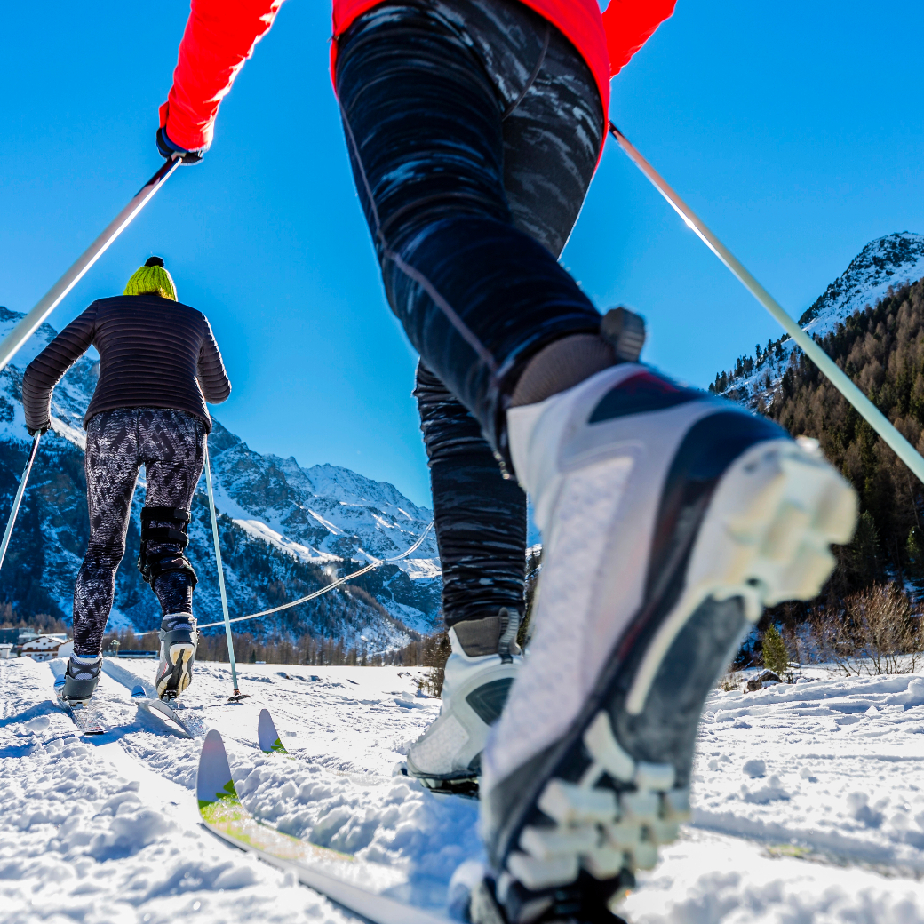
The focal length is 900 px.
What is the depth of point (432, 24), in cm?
97.7
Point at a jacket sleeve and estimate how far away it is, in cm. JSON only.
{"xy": [53, 369], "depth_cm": 290.0}
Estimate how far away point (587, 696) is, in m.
0.60
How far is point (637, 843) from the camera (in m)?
0.61
